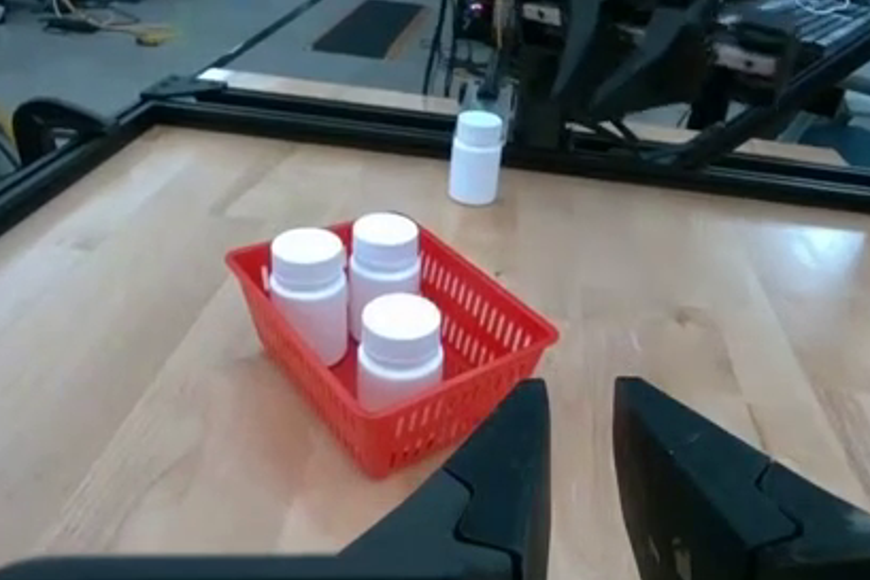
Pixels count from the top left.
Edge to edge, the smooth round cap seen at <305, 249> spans 35mm.
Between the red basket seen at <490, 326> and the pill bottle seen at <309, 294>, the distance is 97mm.
